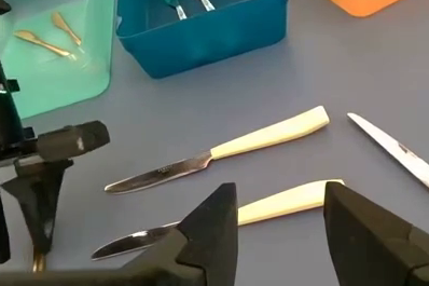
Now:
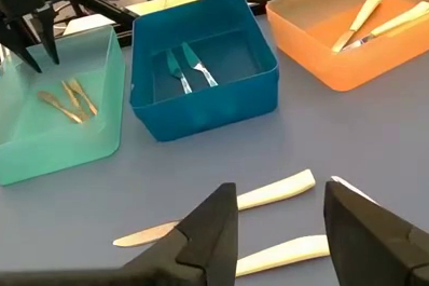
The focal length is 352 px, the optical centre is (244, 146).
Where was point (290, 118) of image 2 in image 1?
[300, 48]
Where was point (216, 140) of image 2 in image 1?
[216, 76]
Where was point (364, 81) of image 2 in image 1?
[388, 3]
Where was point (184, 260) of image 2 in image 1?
on the gripper
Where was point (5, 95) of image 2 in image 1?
out of view
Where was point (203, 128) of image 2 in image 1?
[201, 63]
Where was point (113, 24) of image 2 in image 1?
out of view
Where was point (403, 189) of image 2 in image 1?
out of view
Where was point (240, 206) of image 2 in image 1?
[244, 148]
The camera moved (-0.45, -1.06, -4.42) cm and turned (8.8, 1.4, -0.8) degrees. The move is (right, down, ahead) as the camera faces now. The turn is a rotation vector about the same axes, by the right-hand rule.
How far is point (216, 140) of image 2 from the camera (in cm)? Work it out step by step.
Match in image 1: (216, 76)
Lens distortion: small
Corrected for the turn = (216, 76) rotated by (-8.8, -1.4, 0.8) degrees = (208, 130)
Disparity in y = 130 - 140 = -10 px
Pixels from centre = 130 - 146 = -16 px
Depth = (focal length * move down - pixels from centre * move ahead) / disparity = (352 * (-1.06) - (-16) * (-4.42)) / (-10) = (-373.12 - 70.72) / (-10) = -443.84 / (-10) = 44.4 cm
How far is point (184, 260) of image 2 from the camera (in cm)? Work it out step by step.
Match in image 1: it moves with the camera, so can't triangulate
Depth ≈ 6.2 cm
